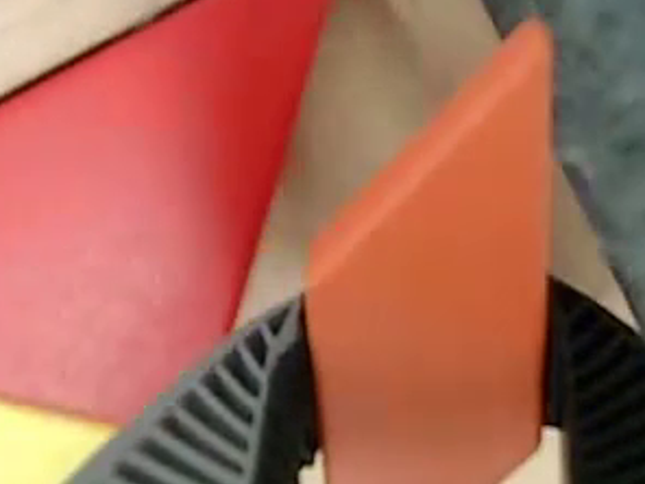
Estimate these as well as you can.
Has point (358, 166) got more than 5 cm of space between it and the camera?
Yes.
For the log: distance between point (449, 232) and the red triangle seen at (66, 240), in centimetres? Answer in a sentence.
A straight line from point (449, 232) to the red triangle seen at (66, 240) would be 4.8 cm long.
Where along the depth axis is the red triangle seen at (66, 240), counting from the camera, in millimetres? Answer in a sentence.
From the lens, the red triangle seen at (66, 240) is about 120 mm away.
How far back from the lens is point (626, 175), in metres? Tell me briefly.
Along the camera's viewing axis, point (626, 175) is 0.114 m out.
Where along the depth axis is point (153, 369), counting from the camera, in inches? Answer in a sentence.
Relative to the camera, point (153, 369) sits at a depth of 5.0 in.
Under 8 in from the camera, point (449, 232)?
Yes.
